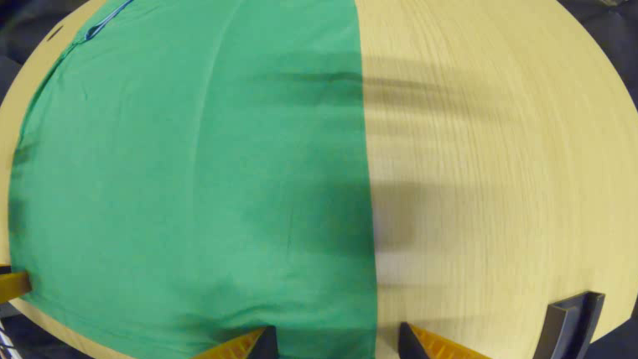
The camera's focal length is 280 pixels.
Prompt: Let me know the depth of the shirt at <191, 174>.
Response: About 133 mm.

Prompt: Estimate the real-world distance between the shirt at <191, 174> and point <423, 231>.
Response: About 125 mm.

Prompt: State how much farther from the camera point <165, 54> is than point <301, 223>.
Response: About 29 mm.

